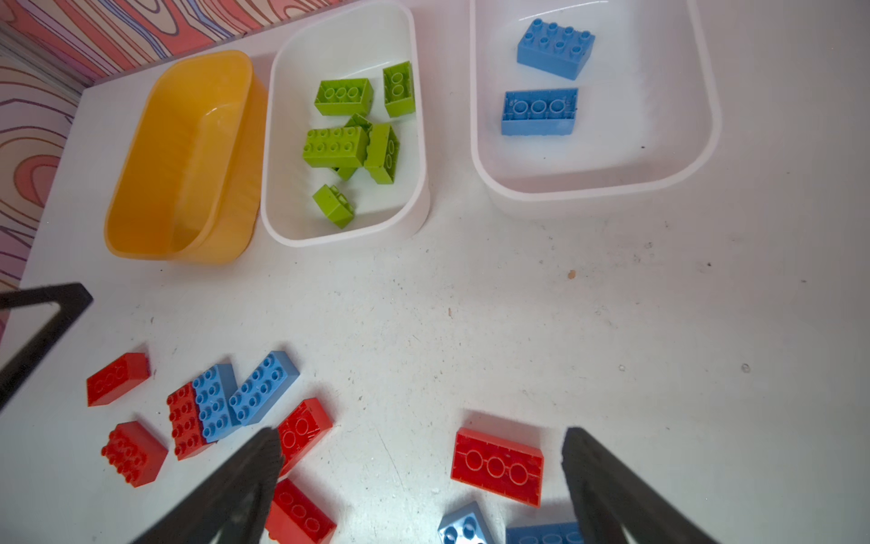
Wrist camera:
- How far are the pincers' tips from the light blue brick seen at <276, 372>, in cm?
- 24.7 cm
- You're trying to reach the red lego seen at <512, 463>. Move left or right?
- right
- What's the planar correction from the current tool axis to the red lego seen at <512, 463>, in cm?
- 7.1 cm to the right / 13.4 cm down
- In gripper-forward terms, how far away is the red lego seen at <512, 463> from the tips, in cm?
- 7.9 cm
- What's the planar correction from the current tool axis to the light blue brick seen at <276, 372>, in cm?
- 13.5 cm to the left / 12.9 cm down
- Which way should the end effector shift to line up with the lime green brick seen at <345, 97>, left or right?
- left
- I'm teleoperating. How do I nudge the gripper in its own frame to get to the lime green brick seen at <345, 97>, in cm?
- 8.0 cm to the left / 9.6 cm up / 34.0 cm forward
